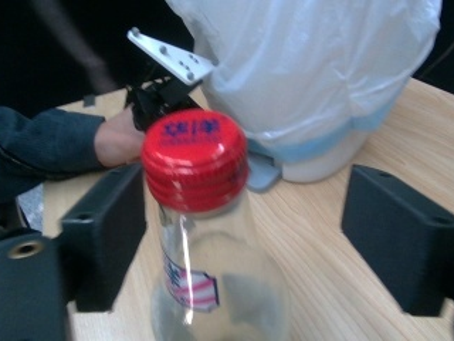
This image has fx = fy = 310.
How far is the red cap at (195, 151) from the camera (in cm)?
7.8
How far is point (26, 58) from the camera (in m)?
1.147
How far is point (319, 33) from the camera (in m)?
0.226
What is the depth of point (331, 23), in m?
0.222
